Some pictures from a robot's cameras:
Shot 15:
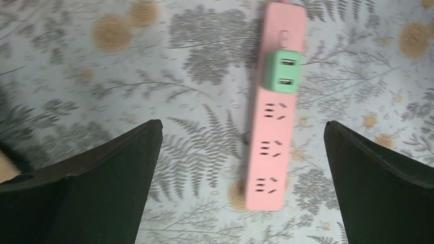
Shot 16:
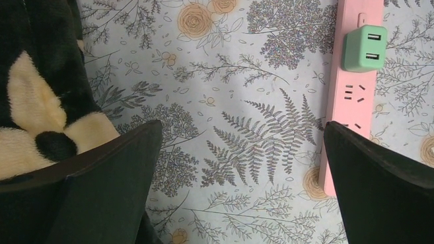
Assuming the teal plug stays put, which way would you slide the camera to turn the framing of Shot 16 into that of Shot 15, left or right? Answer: Right.
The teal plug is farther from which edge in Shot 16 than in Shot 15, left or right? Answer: Left.
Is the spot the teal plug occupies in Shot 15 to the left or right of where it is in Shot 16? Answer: Left.
